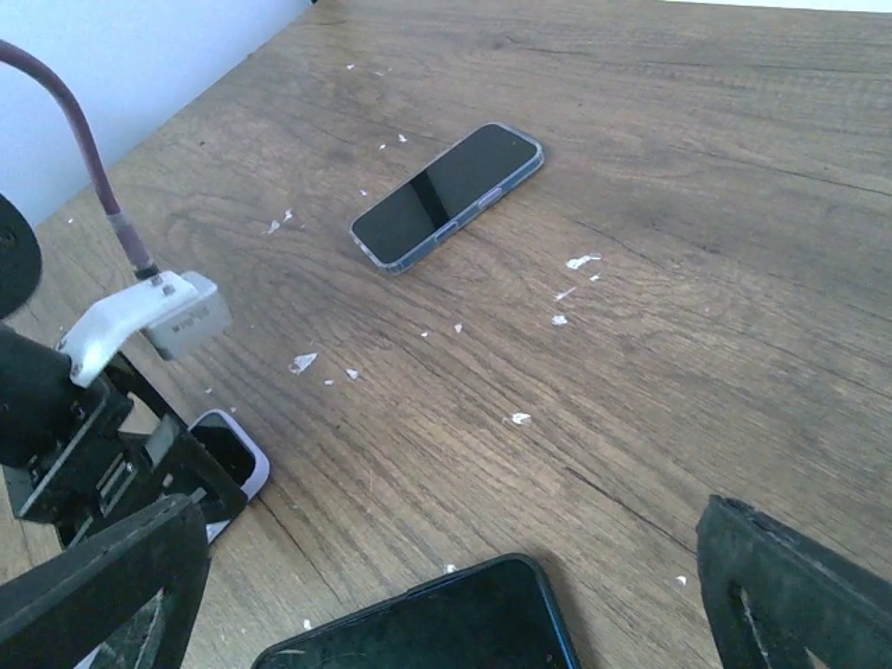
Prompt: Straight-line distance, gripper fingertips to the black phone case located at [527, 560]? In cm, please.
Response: 16 cm

